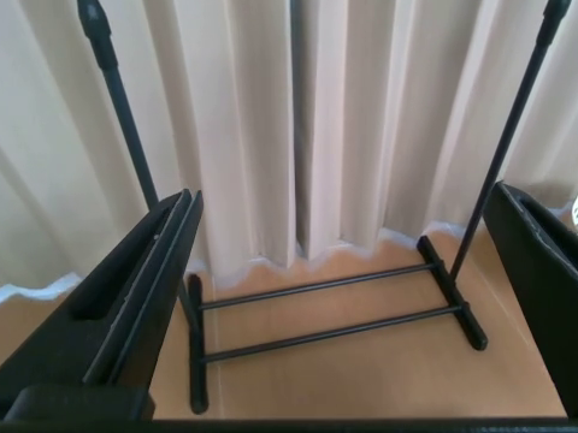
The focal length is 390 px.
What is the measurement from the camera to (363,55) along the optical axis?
872 millimetres

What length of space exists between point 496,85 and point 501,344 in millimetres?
704

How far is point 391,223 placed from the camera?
1323 millimetres

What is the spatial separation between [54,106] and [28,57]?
104 millimetres

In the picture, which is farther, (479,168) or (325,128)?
(479,168)

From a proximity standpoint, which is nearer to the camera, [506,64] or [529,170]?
[506,64]

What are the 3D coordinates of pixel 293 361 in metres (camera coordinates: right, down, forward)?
(0.013, 0.385, 1.048)

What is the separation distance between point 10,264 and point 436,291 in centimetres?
124.9

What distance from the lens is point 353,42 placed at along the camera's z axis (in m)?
0.863

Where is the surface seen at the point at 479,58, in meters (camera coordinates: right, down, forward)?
(0.447, -0.372, 0.892)

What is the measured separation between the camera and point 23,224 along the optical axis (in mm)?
1065

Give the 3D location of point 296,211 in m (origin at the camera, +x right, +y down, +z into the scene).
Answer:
(0.024, -0.016, 1.131)

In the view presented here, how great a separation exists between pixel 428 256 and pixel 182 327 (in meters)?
0.790

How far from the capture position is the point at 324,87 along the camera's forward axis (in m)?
0.875

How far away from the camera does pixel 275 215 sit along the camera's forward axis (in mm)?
1128

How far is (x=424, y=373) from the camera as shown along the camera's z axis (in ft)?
3.290

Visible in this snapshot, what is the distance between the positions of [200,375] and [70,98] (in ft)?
2.319

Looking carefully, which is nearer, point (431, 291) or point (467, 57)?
point (467, 57)

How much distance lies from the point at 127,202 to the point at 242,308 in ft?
1.440

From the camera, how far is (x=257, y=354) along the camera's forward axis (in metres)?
1.067

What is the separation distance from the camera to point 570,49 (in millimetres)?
956
